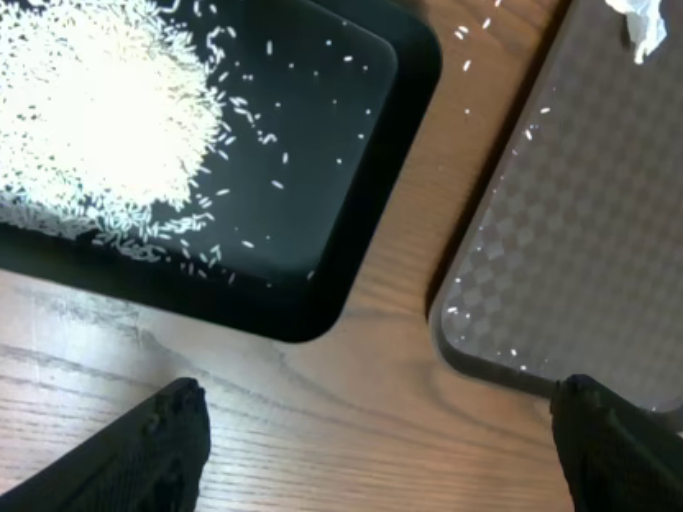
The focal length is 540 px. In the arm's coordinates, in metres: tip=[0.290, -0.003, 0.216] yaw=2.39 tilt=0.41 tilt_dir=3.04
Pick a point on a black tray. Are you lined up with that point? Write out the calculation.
Black tray: pixel (345, 120)
Going straight down, the gripper lands at: (244, 197)
Error right in the image ~ 0.059 m
Error up in the image ~ 0.043 m
Image right, in the arm's axes = (cos(yaw), sin(yaw)) = (cos(2.39), sin(2.39)) = (-0.731, 0.683)
Image up, in the arm's axes = (-sin(yaw), cos(yaw)) = (-0.683, -0.731)
Move = error right * image right + error up * image up = 0.059 * (-0.731, 0.683) + 0.043 * (-0.683, -0.731) = (-0.072, 0.009) m
Target = tip + move = (0.290, -0.003) + (-0.072, 0.009) = (0.218, 0.006) m
Length of the move = sqrt((-0.072)**2 + 0.009**2) = 0.073 m
Lined up (within 0.02 m)? 0.073 >= 0.02, so no
